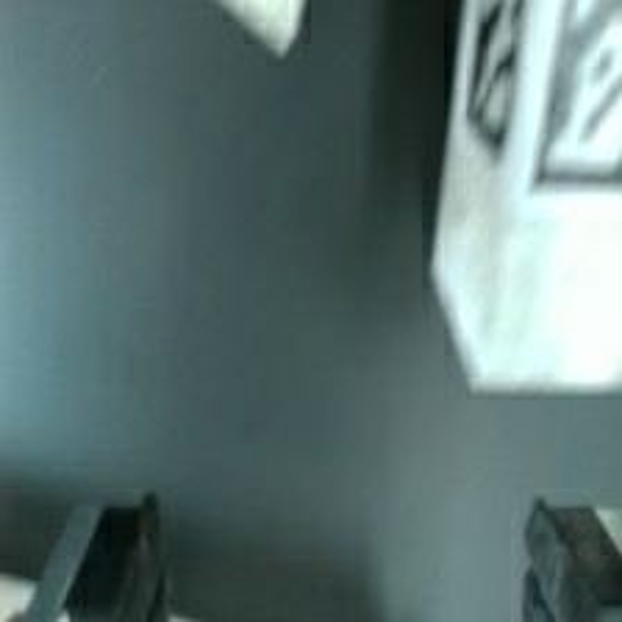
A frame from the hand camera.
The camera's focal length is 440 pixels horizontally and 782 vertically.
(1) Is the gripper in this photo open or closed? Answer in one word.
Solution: Open
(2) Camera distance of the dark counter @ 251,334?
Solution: 4.5 in or so.
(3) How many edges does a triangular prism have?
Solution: Nine edges
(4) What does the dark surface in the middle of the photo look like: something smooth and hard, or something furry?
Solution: Something smooth and hard
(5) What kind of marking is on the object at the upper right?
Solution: It has dark, blurry markings inside dark square-like borders on a white background.
